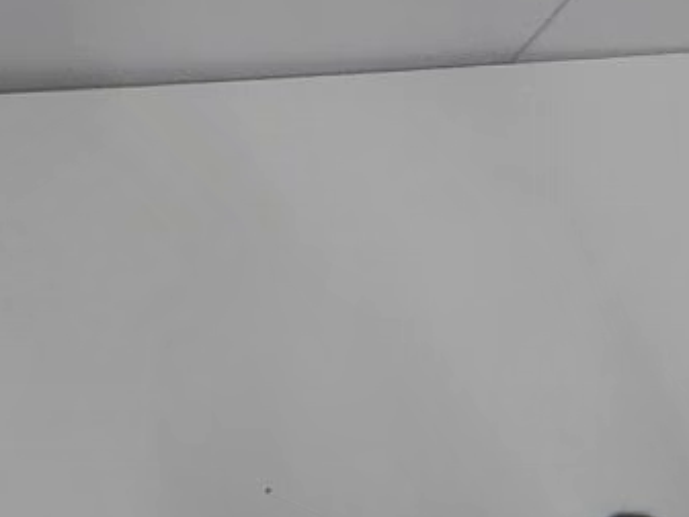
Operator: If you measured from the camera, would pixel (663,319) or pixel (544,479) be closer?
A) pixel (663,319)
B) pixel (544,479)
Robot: B)
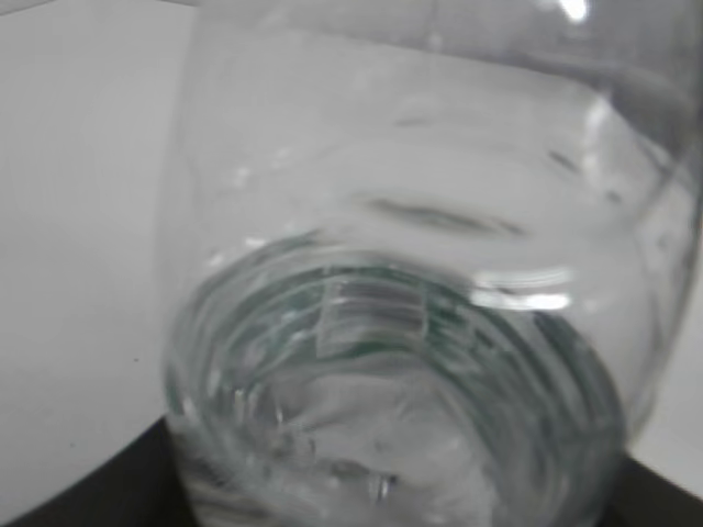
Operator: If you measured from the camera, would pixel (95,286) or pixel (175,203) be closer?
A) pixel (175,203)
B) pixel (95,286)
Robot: B)
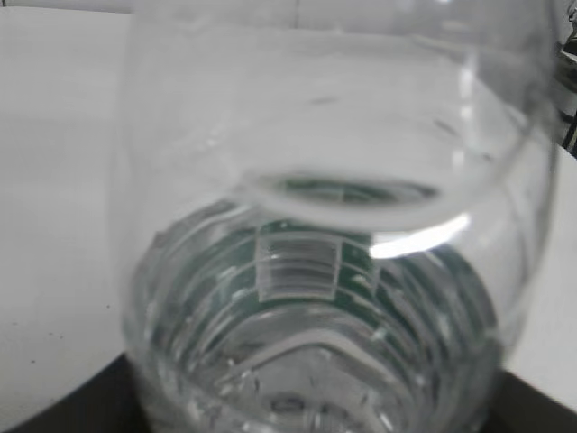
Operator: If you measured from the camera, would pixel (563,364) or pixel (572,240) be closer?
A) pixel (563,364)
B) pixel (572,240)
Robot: A)
